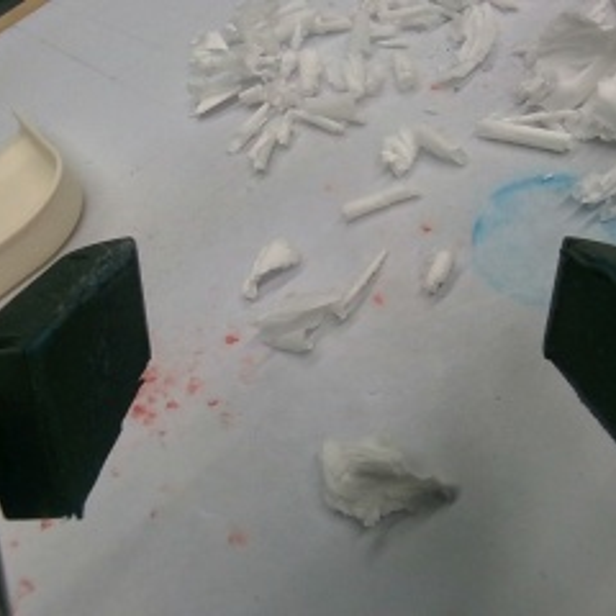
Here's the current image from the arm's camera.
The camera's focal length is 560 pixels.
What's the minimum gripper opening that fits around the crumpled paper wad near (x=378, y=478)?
1.8 centimetres.

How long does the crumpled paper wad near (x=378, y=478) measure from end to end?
2.6 centimetres.

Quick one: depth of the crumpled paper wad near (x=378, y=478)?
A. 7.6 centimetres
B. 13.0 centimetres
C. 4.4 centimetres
B

